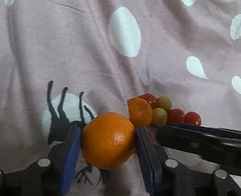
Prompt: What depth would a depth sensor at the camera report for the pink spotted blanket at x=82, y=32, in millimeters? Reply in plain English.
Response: Roughly 182 mm.

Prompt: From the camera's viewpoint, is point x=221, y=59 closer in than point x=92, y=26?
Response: No.

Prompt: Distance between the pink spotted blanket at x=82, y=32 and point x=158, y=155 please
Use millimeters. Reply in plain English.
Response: That's roughly 157 mm.

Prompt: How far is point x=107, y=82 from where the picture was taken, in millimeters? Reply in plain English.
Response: Somewhere near 200 mm.

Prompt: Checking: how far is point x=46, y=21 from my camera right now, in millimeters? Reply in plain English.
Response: Maybe 153 mm.

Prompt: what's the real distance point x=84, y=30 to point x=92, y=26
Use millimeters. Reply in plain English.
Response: Somewhere around 14 mm.

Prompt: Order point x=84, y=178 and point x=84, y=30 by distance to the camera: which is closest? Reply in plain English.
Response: Point x=84, y=178, it seems.

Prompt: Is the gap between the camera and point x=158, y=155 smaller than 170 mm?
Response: Yes.

